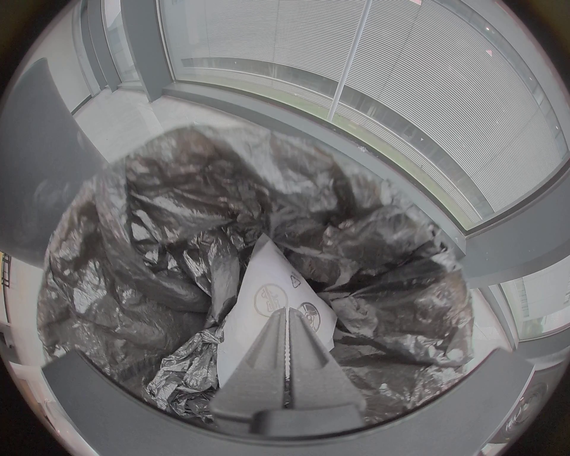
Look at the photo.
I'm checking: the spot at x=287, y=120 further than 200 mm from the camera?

yes

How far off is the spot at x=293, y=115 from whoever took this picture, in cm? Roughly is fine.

37 cm, roughly.

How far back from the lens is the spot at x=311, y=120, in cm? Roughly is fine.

I'd say 37 cm.

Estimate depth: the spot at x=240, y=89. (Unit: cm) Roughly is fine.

The depth is 42 cm.

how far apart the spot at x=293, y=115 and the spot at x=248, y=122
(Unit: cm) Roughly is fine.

Approximately 14 cm.

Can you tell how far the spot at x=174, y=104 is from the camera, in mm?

Around 465 mm.

